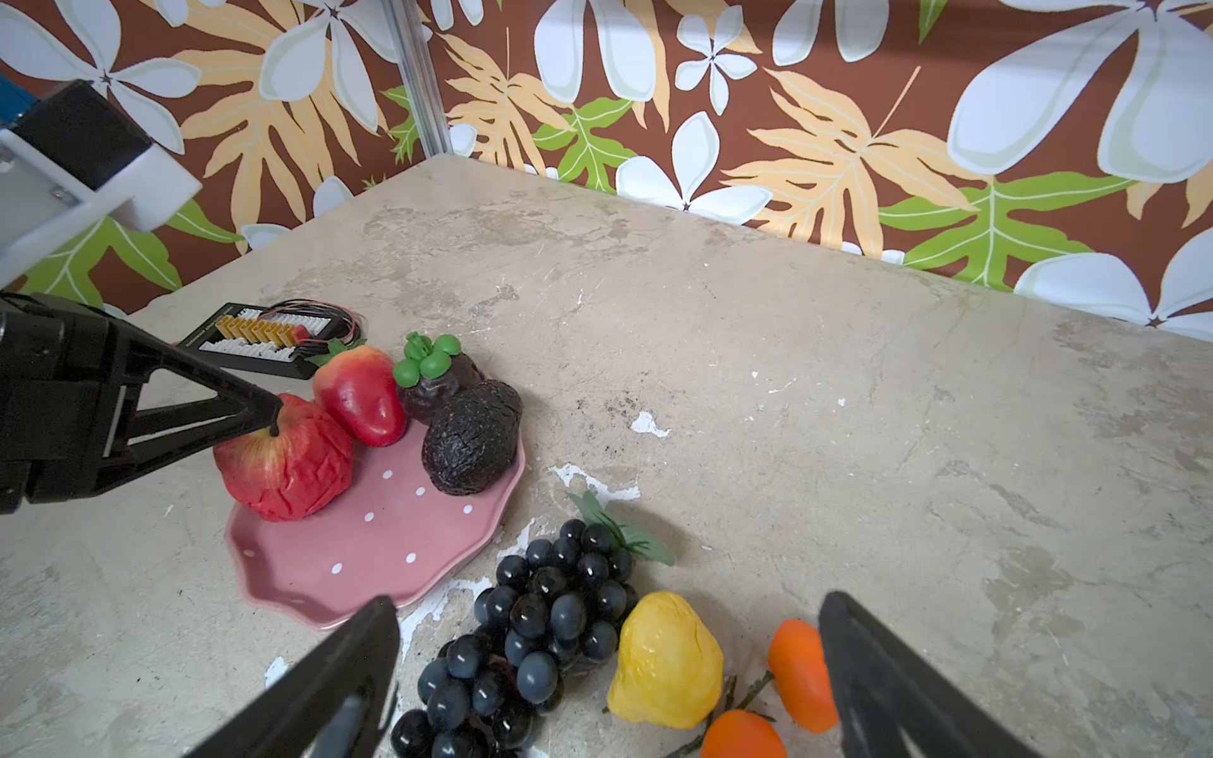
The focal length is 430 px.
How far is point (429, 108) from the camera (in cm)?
71.8
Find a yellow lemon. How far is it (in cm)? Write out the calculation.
Position in the image: (666, 662)
Edges: (619, 650), (723, 672)
Apparent span = sqrt((723 - 619)**2 + (672 - 650)**2) = 106 px
Actual span ~ 5.0 cm
Depth = focal length * actual span / apparent span = 430 * 5.0 / 106 = 20.3 cm
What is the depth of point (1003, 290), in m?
0.47
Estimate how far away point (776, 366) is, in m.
0.38
